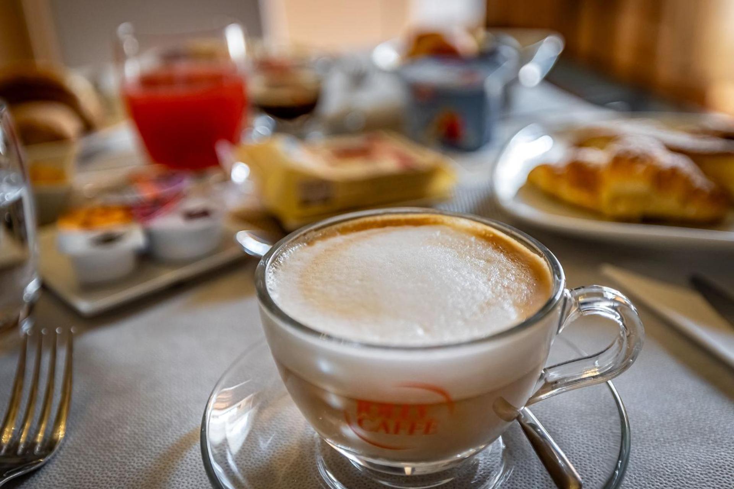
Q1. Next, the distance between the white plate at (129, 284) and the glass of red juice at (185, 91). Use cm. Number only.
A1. 18

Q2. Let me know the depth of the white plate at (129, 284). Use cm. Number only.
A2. 46

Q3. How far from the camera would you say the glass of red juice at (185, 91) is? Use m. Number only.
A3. 0.59

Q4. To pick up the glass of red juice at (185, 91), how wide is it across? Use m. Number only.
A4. 0.08

